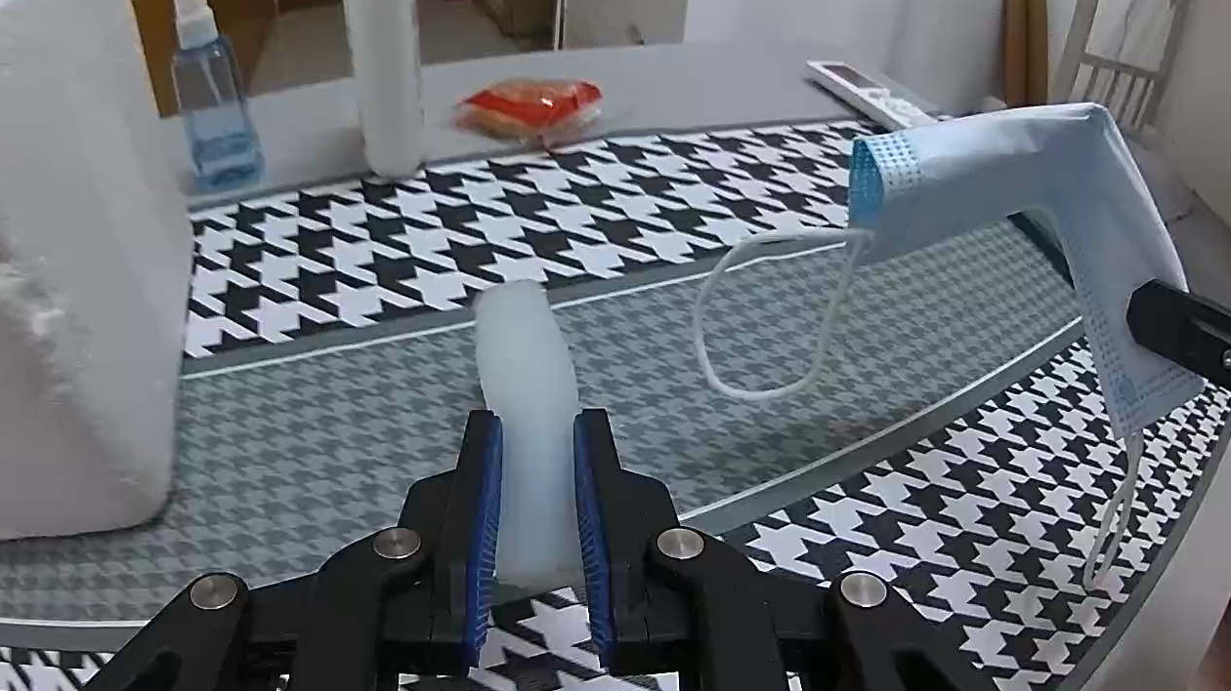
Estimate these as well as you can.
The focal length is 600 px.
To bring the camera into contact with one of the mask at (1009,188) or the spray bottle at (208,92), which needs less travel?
The mask
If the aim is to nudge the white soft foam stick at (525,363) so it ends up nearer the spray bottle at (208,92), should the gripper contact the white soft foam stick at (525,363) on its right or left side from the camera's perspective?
Right
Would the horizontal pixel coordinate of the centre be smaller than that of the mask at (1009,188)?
Yes
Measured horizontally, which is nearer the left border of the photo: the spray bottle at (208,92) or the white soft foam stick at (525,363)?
The spray bottle
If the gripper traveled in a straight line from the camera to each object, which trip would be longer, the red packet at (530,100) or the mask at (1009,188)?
The red packet
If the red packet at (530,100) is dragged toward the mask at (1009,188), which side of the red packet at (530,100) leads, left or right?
Right
